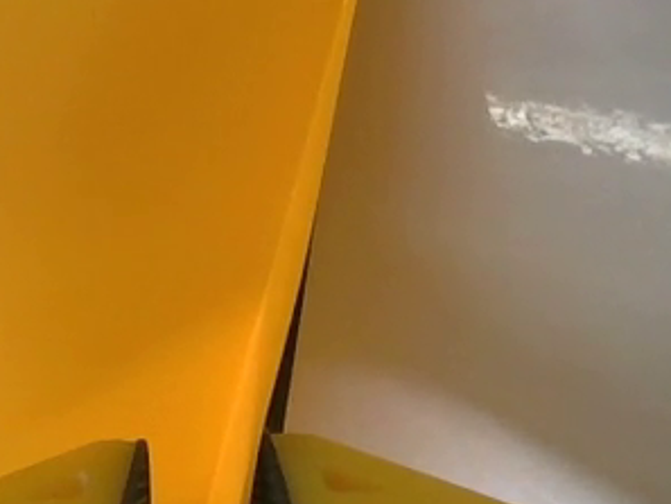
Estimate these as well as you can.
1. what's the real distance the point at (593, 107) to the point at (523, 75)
Around 0.8 centimetres, point to point.
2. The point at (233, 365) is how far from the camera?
The camera is 11.5 centimetres from the point at (233, 365).
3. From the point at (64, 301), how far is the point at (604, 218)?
The distance is about 6.5 centimetres.
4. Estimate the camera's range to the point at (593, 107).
Close to 9.7 centimetres.
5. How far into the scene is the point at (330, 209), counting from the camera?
11.3 centimetres, roughly.
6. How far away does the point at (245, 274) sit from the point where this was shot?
It's about 11.3 centimetres away.
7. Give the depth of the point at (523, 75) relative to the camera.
The depth is 9.9 centimetres.
